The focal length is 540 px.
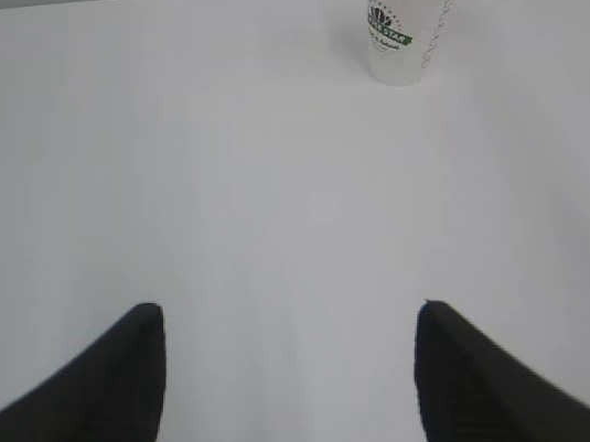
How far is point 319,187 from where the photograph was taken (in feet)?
1.491

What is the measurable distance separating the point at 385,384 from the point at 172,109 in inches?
12.31

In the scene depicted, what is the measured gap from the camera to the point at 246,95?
521 millimetres

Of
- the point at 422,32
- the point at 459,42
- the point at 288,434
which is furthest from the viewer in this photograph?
the point at 459,42

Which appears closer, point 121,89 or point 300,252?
point 300,252

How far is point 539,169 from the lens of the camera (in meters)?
0.463

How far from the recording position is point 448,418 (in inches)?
4.03

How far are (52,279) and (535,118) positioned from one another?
0.432 meters

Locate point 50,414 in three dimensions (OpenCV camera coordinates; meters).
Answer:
(-0.034, 0.027, 0.077)

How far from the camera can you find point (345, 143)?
48.3 centimetres

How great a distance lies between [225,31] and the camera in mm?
579

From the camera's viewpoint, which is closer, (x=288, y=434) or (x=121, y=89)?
(x=288, y=434)

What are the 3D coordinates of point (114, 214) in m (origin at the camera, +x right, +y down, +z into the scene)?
(-0.147, -0.005, 0.439)

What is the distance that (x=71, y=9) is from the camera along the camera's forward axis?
0.606 m

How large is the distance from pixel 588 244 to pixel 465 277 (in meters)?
0.100

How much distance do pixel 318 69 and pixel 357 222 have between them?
18.9 cm

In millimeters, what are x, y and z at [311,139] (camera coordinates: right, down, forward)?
(15, -74, 487)

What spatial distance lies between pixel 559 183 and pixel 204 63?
349mm

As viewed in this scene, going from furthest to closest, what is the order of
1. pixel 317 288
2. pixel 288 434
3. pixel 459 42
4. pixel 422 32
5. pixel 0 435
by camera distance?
1. pixel 459 42
2. pixel 422 32
3. pixel 317 288
4. pixel 288 434
5. pixel 0 435

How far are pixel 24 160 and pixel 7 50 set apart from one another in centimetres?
16.8

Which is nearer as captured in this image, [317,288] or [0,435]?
[0,435]

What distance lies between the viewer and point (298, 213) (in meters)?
0.439

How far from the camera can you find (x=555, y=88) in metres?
0.521
